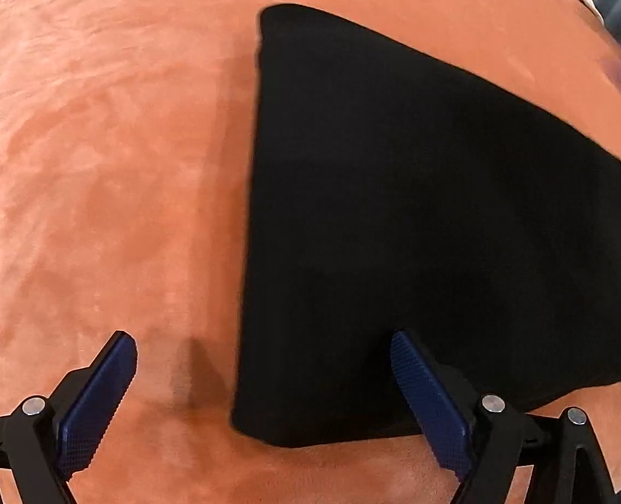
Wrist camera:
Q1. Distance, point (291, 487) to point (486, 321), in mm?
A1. 121 mm

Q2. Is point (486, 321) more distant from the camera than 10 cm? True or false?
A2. true

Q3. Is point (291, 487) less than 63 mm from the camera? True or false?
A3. false

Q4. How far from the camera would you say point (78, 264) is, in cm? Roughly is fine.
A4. 14 cm

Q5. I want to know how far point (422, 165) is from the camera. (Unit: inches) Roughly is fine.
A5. 7 in

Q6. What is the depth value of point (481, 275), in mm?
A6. 156 mm

